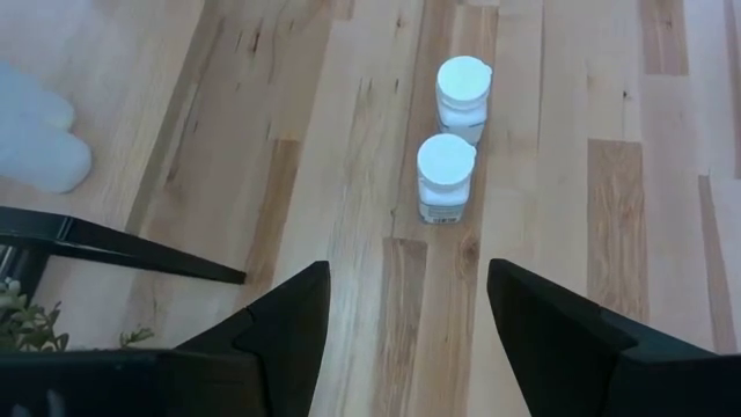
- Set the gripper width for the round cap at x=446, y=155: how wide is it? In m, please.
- About 0.038 m across.
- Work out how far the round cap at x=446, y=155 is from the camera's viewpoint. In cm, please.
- Around 25.4 cm.
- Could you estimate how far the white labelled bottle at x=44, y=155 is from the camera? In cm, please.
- Somewhere near 18.1 cm.
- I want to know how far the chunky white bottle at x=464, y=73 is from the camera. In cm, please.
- Estimated at 27.6 cm.
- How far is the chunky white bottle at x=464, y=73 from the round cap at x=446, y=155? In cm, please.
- I'd say 7.0 cm.
